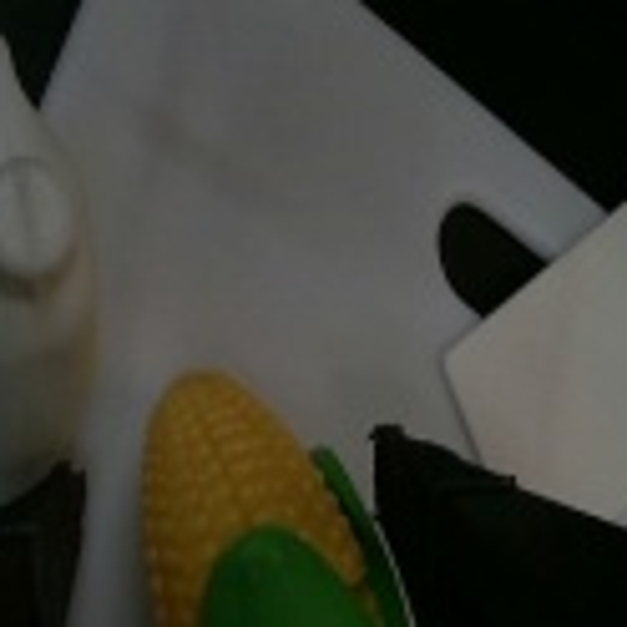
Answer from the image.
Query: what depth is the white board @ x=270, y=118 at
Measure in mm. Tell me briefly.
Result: Relative to the camera, the white board @ x=270, y=118 sits at a depth of 184 mm.
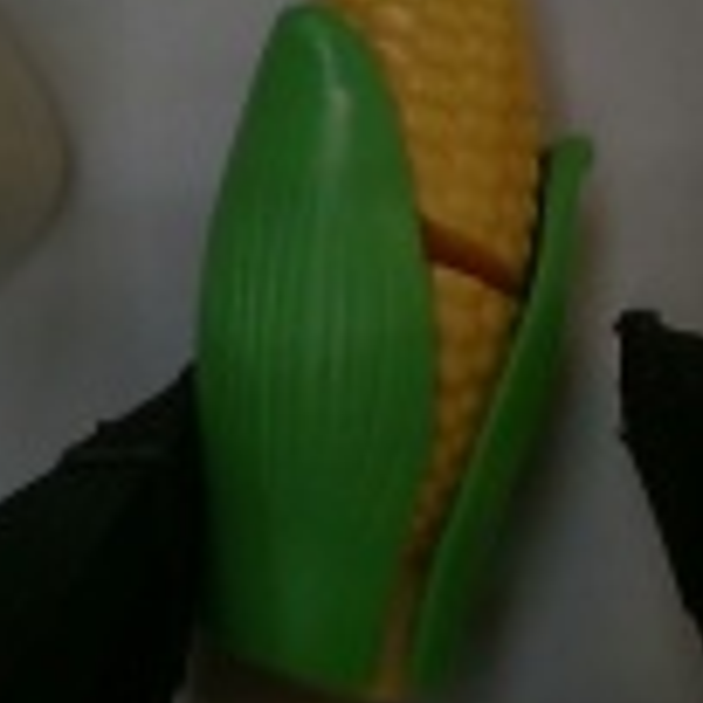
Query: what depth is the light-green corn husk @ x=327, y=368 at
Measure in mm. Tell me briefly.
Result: Relative to the camera, the light-green corn husk @ x=327, y=368 sits at a depth of 121 mm.
